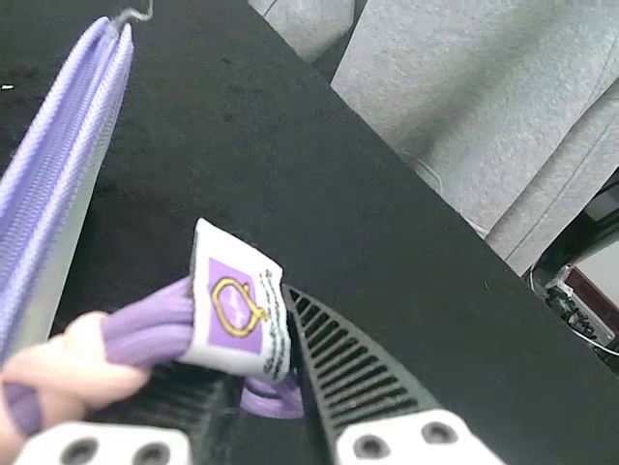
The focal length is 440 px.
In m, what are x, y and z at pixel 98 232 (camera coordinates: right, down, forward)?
(-0.124, 0.002, 0.264)

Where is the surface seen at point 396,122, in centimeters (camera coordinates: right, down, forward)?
(13.3, -15.5, 63.9)

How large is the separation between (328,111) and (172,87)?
14.3 cm

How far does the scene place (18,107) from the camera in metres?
0.29

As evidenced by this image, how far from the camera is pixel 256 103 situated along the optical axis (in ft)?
1.27

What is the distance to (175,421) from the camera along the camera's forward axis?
0.08 m

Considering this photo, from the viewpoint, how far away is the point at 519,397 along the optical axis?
0.31m

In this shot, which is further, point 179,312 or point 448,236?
point 448,236

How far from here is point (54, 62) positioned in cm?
32.6

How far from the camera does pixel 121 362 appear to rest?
0.280ft

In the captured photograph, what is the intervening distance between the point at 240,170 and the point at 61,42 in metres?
0.17

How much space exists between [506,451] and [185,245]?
24.5 centimetres

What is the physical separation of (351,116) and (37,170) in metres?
0.34

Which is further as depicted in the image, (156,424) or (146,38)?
(146,38)

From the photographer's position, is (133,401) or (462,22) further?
(462,22)

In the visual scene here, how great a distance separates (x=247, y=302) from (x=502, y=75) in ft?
1.82

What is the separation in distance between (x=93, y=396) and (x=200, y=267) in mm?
32

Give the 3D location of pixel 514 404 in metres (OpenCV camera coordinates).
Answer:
(0.146, 0.122, 0.306)

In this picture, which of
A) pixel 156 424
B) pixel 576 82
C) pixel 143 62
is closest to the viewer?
pixel 156 424

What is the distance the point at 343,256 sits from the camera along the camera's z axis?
1.063ft

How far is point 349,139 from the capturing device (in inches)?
15.92

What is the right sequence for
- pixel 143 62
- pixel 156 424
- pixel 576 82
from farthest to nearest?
1. pixel 576 82
2. pixel 143 62
3. pixel 156 424

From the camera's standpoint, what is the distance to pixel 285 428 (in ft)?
0.78
